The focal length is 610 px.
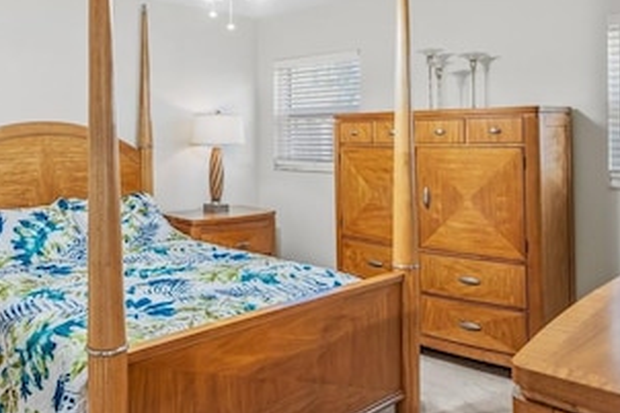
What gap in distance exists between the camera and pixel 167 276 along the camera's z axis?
301 centimetres

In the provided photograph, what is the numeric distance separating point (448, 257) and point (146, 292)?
1.91 metres

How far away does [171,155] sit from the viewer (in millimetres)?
4660

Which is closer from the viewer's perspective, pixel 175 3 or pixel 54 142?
pixel 54 142

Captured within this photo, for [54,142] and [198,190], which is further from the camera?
[198,190]

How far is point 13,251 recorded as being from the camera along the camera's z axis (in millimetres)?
3127

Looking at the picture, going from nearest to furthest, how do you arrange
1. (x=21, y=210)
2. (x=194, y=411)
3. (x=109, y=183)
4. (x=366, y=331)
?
1. (x=109, y=183)
2. (x=194, y=411)
3. (x=366, y=331)
4. (x=21, y=210)

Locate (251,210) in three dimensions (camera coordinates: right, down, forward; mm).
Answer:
(-480, 21, 4840)

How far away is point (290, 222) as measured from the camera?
208 inches

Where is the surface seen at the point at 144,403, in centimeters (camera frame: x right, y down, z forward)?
(-52, 60, 192)

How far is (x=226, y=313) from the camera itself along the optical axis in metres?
2.43

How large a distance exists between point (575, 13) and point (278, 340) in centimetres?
277

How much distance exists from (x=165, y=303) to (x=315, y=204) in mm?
2649

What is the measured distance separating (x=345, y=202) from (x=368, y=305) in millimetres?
1644

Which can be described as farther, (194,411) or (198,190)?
(198,190)

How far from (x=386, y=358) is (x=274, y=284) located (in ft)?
1.91

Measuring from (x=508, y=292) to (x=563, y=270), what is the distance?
41cm

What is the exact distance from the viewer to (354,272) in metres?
4.34

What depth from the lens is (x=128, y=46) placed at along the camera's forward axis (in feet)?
14.0

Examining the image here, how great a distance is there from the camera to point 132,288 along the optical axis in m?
2.79

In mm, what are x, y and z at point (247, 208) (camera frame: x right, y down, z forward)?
(-536, 6, 5056)

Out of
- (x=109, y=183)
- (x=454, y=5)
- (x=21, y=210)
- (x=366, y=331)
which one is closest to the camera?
(x=109, y=183)

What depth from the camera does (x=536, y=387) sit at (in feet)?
3.41
